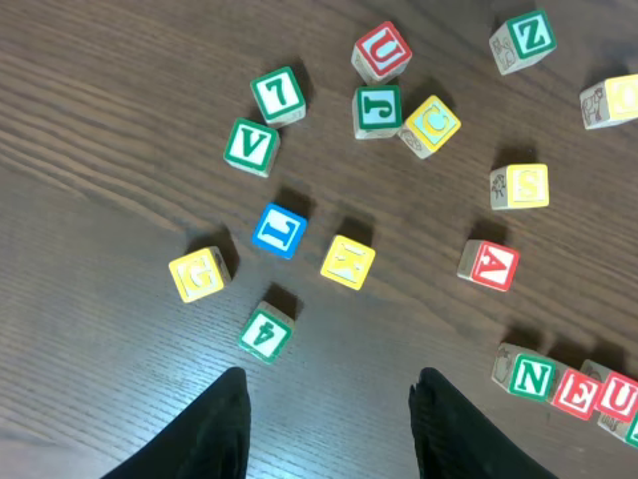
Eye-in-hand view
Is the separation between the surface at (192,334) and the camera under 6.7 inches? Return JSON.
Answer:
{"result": false}
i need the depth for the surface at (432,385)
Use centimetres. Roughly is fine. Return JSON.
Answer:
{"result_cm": 8}
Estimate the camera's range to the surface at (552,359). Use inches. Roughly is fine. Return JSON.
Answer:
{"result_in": 12}
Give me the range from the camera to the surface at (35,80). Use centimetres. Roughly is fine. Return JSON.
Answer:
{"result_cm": 32}
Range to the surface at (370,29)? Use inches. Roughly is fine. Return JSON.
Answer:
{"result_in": 13}
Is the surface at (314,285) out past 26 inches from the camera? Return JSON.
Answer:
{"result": false}
